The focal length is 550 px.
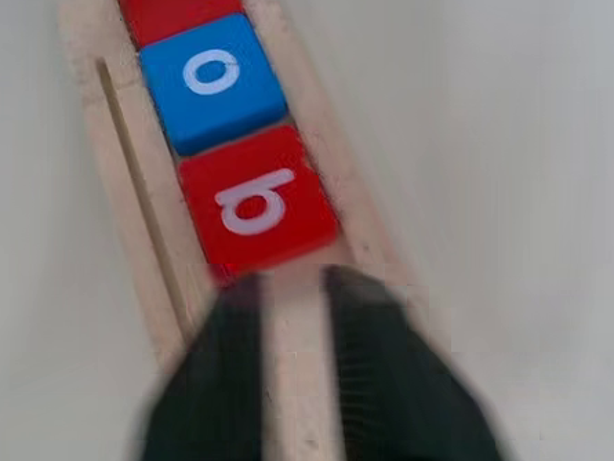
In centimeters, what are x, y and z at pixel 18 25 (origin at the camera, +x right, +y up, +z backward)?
(-9.1, 6.5, -16.6)

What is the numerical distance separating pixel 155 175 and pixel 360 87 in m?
0.062

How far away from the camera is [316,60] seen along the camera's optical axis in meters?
0.156

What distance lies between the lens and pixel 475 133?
14.8 centimetres

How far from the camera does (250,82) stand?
13.6 cm

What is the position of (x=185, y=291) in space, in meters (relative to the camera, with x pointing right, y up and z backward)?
(-0.027, -0.014, -0.118)

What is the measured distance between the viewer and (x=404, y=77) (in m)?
0.153

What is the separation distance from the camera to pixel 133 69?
0.143 meters

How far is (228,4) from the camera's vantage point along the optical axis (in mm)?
144

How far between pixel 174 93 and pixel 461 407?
3.99 inches

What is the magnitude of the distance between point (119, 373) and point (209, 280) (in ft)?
0.124

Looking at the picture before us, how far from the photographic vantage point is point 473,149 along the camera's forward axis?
0.146 m

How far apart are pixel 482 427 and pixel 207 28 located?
4.61 inches

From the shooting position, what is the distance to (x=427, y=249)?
0.136m

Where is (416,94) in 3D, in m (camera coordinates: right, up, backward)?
(0.029, 0.037, -0.151)

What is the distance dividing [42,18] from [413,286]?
0.461ft

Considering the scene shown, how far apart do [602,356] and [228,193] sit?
0.303ft

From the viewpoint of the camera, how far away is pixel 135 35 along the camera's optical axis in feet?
0.465
